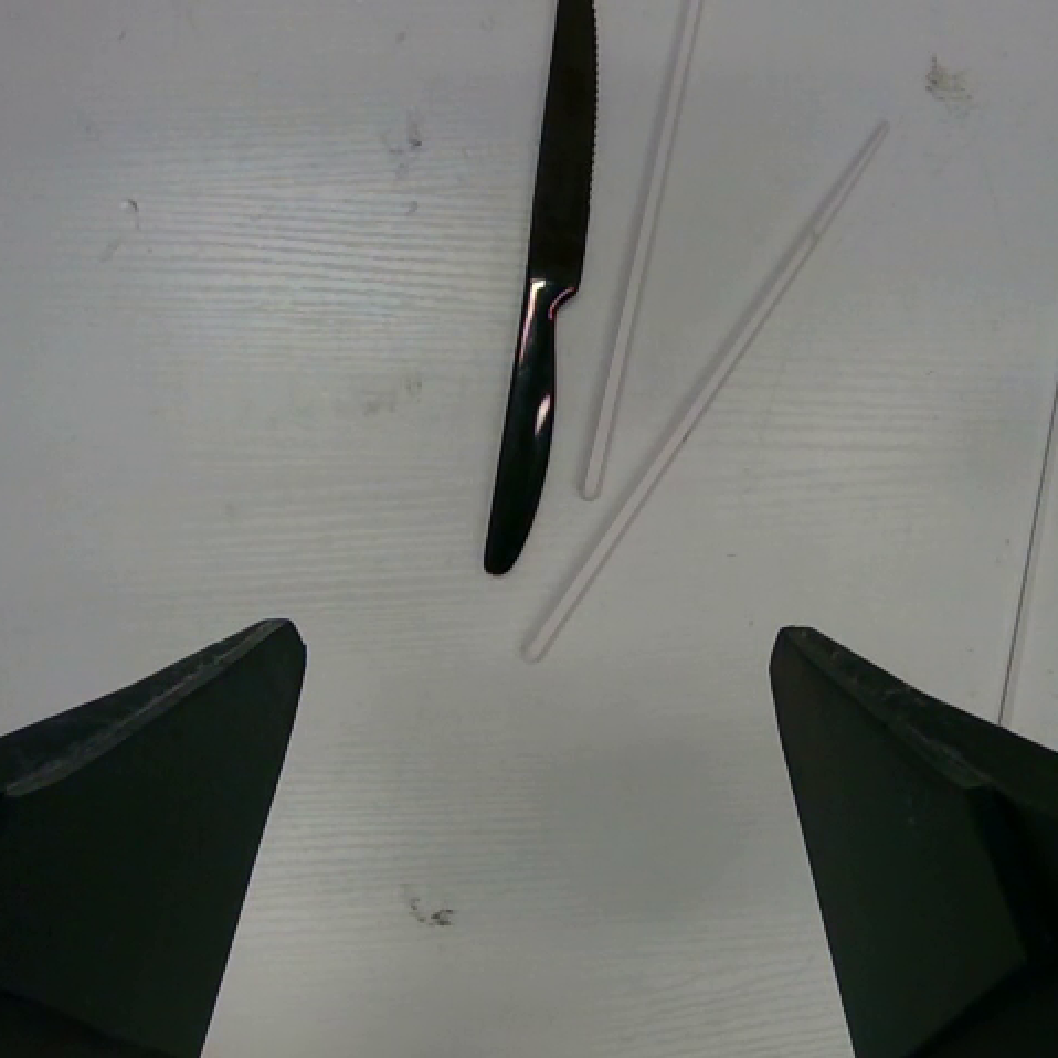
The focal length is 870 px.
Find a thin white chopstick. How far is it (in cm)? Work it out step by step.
Position in the image: (809, 237)
Edges: (527, 659), (885, 123)
Apparent size = sqrt((885 - 527)^2 + (659 - 123)^2) = 645 px
True size ≈ 23.3 cm
Distance = focal length * true size / apparent size = 870 * 23.3 / 645 = 31.4 cm
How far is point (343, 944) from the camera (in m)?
0.309
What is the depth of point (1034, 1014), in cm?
7.0
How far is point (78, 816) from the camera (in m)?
0.084
